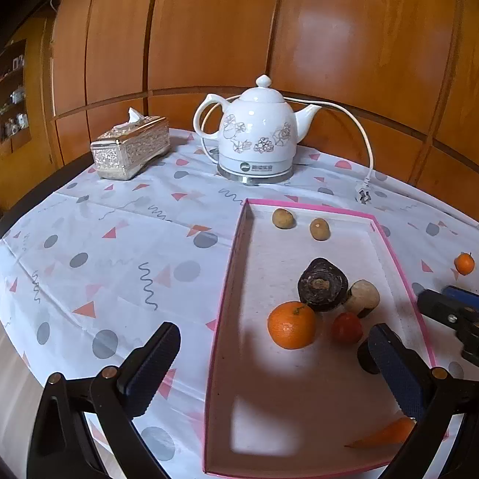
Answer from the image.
the orange at (x=293, y=321) width across: 3.8 centimeters
the kettle at (x=260, y=132) depth estimate: 32.9 centimeters
the pink-rimmed rectangular tray at (x=282, y=411) / the orange at (x=293, y=321) distance: 7.3 centimeters
camera proximity the tissue box at (x=125, y=148) vs the orange at (x=293, y=321): The orange
